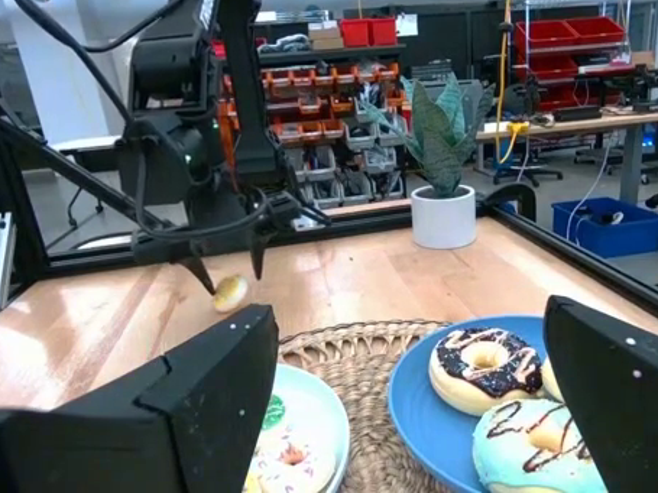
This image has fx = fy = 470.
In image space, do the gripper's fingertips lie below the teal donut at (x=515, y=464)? no
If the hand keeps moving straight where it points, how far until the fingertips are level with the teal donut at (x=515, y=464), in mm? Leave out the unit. 92
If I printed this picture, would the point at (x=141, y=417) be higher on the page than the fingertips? no
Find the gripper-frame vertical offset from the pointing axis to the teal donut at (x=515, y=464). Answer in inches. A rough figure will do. 6 down
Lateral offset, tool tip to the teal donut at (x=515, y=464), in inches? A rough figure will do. 3 to the right
